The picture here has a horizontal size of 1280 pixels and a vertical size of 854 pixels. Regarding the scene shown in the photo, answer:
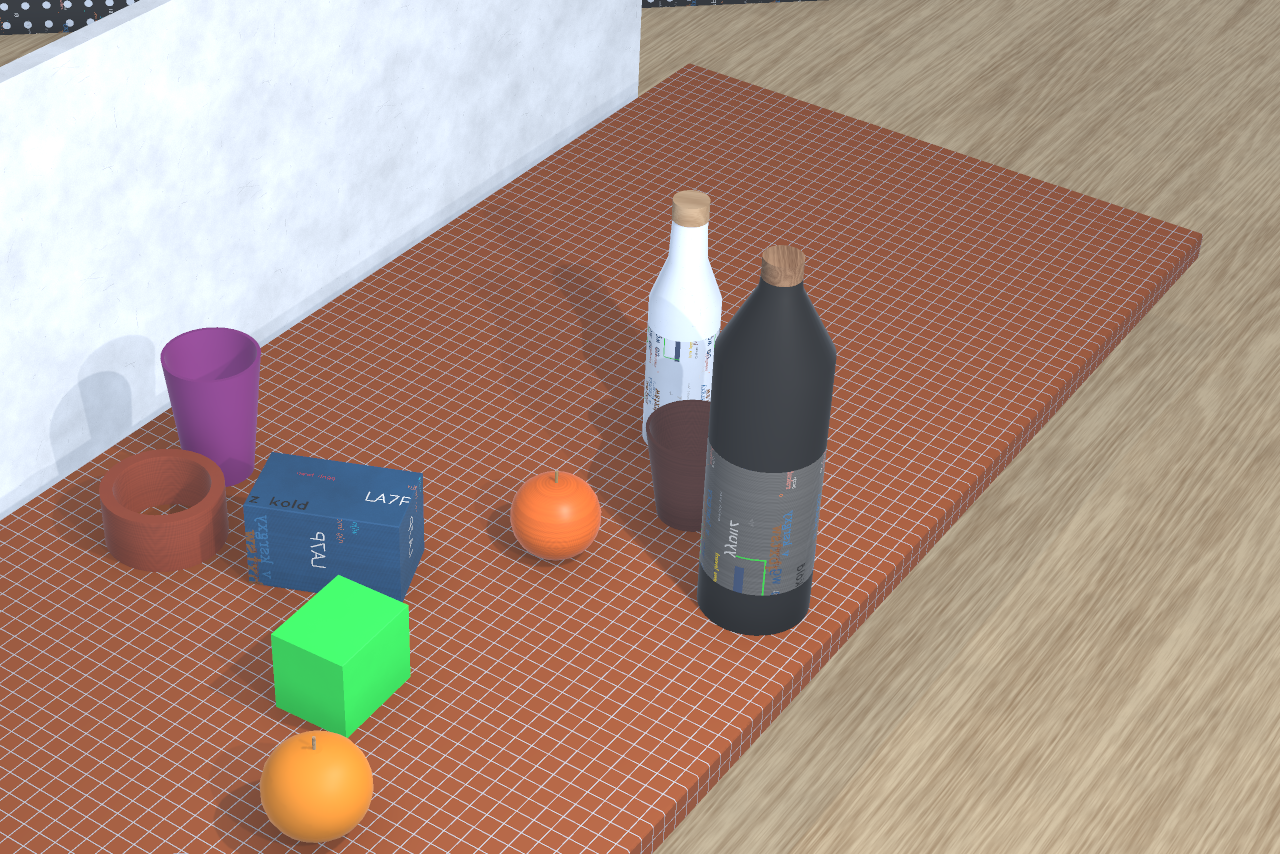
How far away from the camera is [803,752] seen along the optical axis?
2.506 m

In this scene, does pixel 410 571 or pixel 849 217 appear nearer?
pixel 410 571

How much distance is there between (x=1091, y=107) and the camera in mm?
3803

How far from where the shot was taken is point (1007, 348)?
2050 millimetres

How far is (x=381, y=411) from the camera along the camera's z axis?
76.02 inches

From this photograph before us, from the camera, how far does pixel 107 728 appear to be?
5.258 ft

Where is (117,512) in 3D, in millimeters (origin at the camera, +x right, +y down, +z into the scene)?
(-401, 66, 1726)

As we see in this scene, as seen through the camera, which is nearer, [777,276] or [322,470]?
[777,276]

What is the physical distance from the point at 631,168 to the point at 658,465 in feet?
1.944

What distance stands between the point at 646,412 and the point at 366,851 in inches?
20.33

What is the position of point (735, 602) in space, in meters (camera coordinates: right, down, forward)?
(0.072, 0.133, 1.697)

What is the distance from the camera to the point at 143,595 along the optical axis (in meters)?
1.722

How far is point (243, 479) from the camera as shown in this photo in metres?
1.843

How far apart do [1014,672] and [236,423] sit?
1.164 meters

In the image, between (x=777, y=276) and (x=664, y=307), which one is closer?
(x=777, y=276)

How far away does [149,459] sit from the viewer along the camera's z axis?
1784 mm

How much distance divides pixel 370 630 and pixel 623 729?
19.6 centimetres
